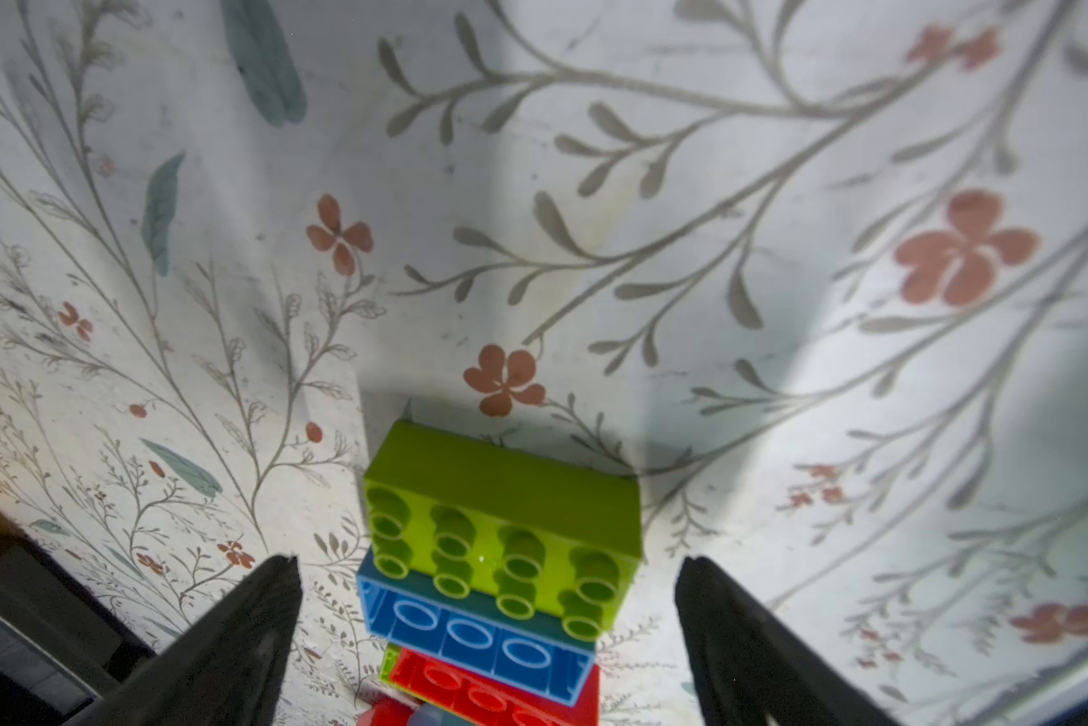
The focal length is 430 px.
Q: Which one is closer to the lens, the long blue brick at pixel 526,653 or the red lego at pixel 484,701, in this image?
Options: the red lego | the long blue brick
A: the long blue brick
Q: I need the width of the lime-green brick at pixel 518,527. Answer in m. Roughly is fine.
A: 0.03 meters.
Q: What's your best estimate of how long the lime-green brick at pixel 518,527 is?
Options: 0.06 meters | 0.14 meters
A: 0.06 meters
